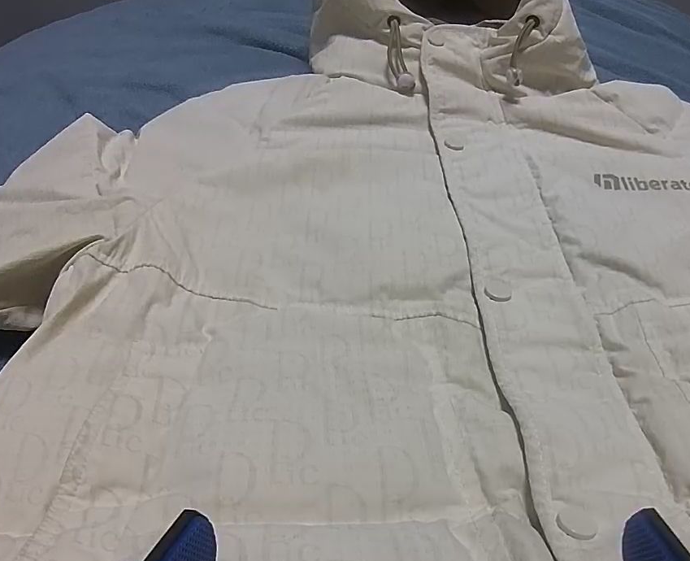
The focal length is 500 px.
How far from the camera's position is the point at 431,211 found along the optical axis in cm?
30.6

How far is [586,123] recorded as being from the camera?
1.201ft

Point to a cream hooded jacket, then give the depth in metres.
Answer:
[387, 349], 0.228 metres

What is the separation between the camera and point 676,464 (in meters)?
0.15

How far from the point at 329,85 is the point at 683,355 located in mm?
332

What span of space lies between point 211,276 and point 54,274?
0.10 meters

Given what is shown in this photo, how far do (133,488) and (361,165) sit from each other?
253 mm

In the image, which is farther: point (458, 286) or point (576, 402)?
point (458, 286)

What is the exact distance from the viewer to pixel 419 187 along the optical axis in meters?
0.32

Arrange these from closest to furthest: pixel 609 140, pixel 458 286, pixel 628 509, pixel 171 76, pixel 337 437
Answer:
pixel 628 509
pixel 337 437
pixel 458 286
pixel 609 140
pixel 171 76

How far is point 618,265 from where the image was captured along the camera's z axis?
26.3 centimetres

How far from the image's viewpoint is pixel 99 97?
0.51 meters

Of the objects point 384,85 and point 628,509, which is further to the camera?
point 384,85

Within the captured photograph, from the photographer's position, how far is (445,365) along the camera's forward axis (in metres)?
0.22

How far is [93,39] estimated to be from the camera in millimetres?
713

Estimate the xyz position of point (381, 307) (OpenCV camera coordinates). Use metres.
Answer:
(0.018, 0.014, 0.251)

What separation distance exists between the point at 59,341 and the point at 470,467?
19.3 cm

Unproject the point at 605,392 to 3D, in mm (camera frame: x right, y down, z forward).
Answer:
(115, 47, 197)
